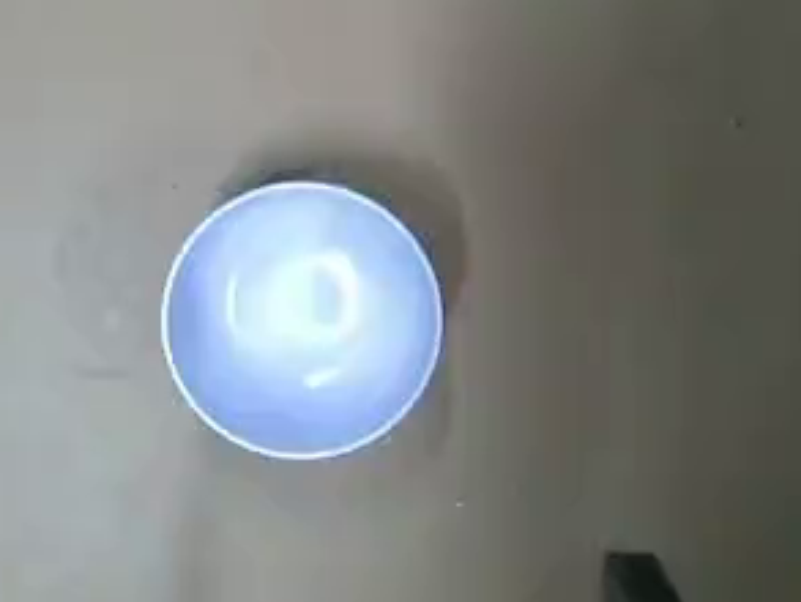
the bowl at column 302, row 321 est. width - 139 mm.
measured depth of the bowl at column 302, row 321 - 567 mm.
